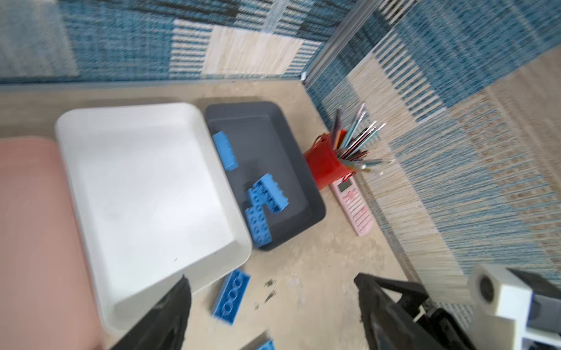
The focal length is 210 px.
I need to know which is nearer the camera, the spot at (483, 199) or the spot at (163, 251).
Answer:
The spot at (163, 251)
I need to know which is nearer the camera, the spot at (249, 5) or the spot at (79, 298).
Answer:
The spot at (79, 298)
I need to know which is nearer the camera, the spot at (463, 237) or the red pen cup seen at (326, 168).
Answer:
The red pen cup seen at (326, 168)
